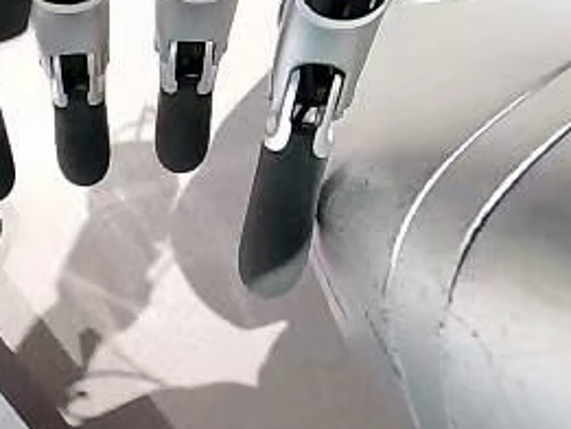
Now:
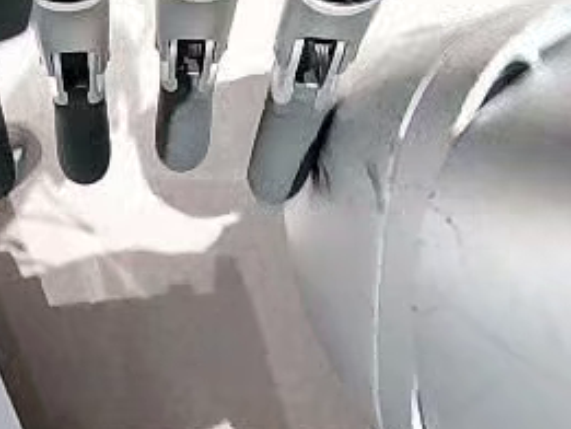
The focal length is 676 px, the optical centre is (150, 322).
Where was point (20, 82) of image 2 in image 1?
out of view
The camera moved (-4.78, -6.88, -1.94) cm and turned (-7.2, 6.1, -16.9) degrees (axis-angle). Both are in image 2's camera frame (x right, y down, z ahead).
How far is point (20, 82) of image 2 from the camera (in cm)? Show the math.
Match in image 1: out of view, so can't triangulate
Depth by eye ≈ 70.8 cm
